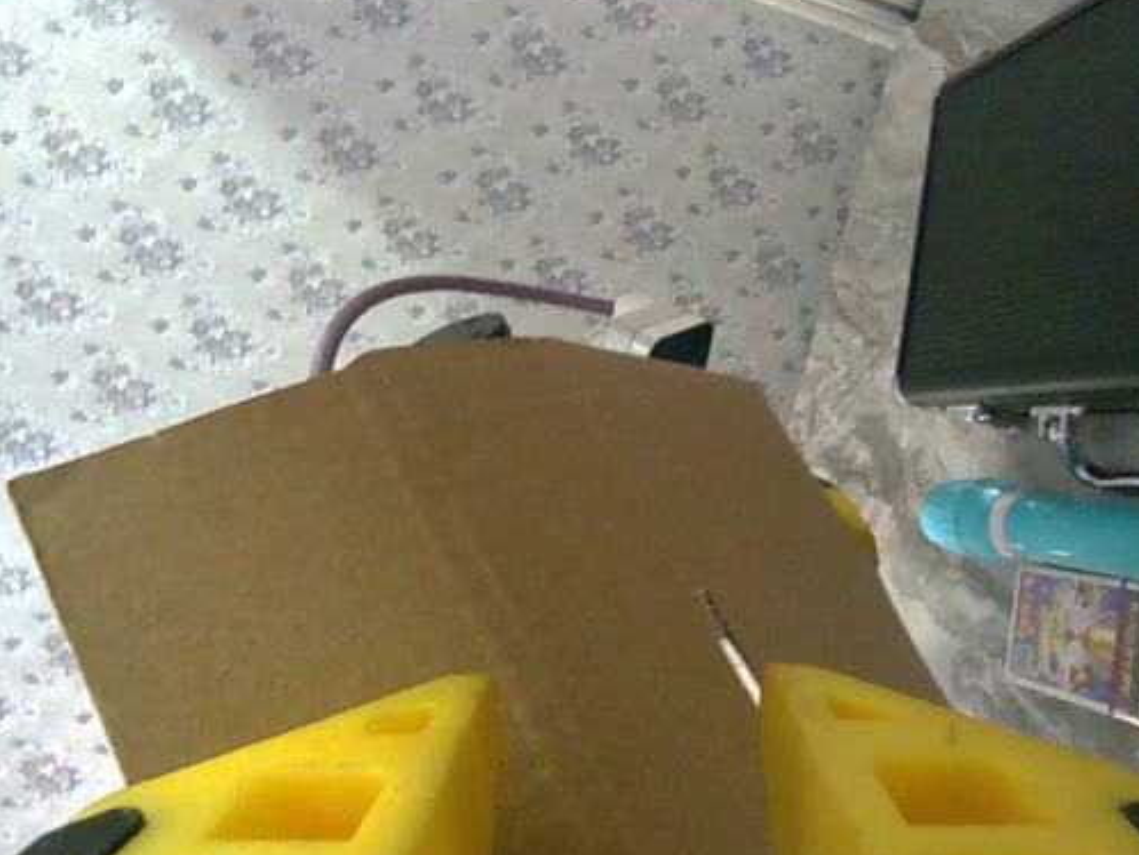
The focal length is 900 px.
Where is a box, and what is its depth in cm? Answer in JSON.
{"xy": [1098, 643], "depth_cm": 40.6}
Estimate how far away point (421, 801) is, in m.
0.065
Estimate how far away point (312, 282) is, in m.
0.737
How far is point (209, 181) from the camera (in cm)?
70.7
